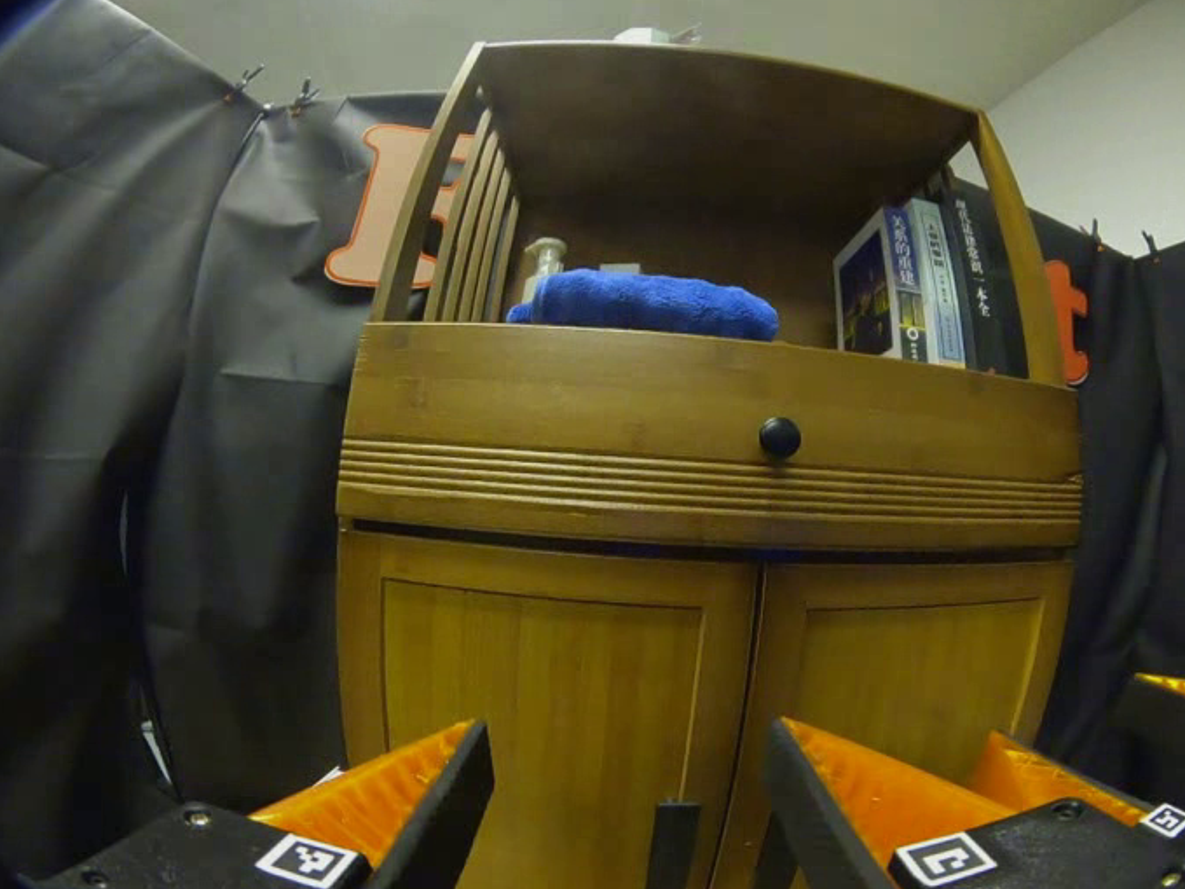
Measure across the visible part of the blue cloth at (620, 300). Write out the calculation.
Actual span: about 17.4 cm
Edges: (536, 294), (775, 312)
Span in pixels = sqrt((775 - 536)^2 + (312 - 294)^2) = 240 px
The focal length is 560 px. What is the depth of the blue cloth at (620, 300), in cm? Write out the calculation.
Depth = focal length * actual span / span in pixels = 560 * 17.4 / 240 = 40.6 cm
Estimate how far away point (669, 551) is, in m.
0.333
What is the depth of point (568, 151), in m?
0.647
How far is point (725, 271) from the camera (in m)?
0.746
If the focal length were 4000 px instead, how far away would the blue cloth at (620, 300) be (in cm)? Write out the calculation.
Depth = focal length * actual span / span in pixels = 4000 * 17.4 / 240 = 290.0 cm
